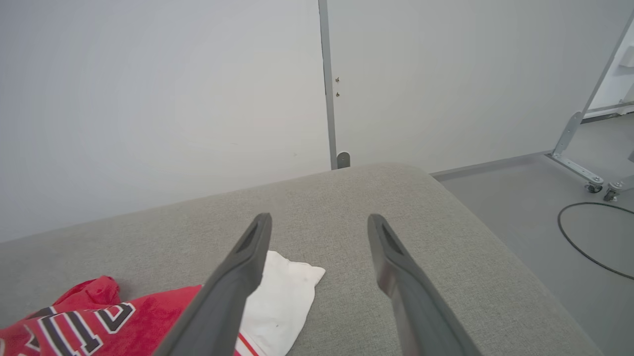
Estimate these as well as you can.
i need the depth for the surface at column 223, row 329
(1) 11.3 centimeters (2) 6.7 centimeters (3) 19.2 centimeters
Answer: (2)
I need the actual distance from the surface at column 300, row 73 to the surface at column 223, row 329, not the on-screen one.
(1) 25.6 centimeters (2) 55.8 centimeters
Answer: (2)
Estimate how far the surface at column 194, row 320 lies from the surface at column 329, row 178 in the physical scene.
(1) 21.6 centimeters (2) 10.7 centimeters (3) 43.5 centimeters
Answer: (3)
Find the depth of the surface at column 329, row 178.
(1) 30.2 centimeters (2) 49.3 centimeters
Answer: (2)
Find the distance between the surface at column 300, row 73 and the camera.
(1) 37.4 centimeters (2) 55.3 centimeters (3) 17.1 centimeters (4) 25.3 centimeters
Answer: (2)
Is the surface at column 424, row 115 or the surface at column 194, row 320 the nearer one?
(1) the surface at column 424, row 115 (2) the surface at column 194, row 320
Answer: (2)
